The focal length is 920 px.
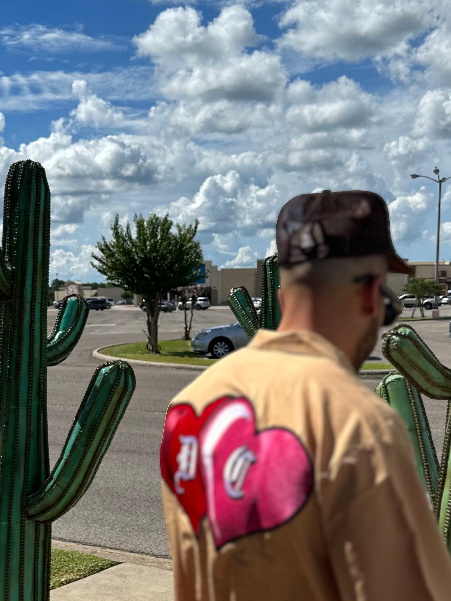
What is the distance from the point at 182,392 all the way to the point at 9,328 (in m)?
2.80

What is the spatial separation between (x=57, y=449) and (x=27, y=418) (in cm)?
651

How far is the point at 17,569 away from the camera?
4.17 meters

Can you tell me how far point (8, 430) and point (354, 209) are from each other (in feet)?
9.78

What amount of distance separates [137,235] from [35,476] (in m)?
22.4

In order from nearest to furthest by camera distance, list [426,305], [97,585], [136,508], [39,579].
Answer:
1. [39,579]
2. [97,585]
3. [136,508]
4. [426,305]

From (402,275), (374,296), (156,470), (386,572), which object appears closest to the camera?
(386,572)

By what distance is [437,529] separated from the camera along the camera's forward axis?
1462mm

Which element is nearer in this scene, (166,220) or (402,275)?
(402,275)

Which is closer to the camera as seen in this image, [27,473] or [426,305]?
[27,473]

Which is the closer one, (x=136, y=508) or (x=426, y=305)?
(x=136, y=508)

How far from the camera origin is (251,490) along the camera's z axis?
5.01 ft

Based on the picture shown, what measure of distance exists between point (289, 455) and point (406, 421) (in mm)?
2325

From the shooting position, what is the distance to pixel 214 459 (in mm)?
1602

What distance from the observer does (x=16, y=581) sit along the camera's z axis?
4.17 m

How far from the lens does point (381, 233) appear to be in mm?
1696

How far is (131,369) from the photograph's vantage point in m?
4.10

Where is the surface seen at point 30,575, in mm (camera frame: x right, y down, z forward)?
(-917, 1288, 4196)

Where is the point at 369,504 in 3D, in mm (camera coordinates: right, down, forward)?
(228, 324, 1456)

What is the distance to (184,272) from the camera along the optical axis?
2674 centimetres

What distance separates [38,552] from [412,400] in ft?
6.12

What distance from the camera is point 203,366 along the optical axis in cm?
2237

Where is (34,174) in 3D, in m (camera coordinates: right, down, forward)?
(-0.90, -0.59, 4.39)
